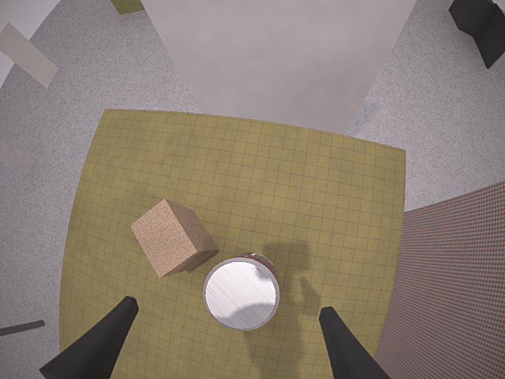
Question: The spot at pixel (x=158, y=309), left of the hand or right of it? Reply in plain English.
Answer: Pretty sure it's left.

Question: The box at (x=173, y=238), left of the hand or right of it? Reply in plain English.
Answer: Pretty sure it's left.

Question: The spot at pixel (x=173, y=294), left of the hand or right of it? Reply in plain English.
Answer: Pretty sure it's left.

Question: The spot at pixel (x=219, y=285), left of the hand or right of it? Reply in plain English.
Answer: Pretty sure it's left.

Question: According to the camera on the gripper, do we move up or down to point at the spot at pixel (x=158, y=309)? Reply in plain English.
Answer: Down, in the image.

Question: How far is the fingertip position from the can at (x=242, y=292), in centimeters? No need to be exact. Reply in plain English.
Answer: About 11 cm from the can at (x=242, y=292).

